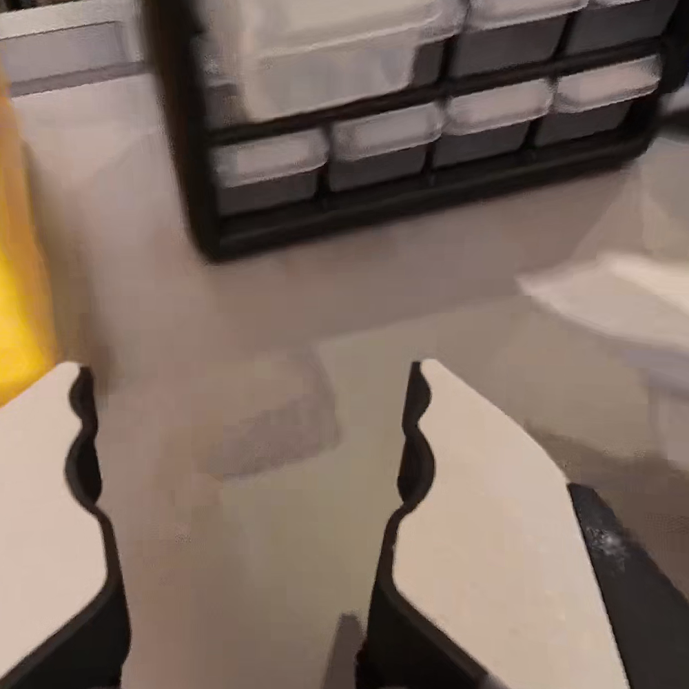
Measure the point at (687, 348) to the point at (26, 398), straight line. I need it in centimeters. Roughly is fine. 13 centimeters.
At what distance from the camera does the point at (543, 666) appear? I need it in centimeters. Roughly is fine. 6 centimeters.
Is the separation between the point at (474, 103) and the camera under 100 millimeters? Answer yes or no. No.
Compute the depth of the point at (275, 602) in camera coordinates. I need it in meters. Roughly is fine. 0.18 meters.
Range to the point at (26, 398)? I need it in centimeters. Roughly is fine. 10 centimeters.
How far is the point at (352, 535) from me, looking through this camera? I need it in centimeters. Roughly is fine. 20 centimeters.
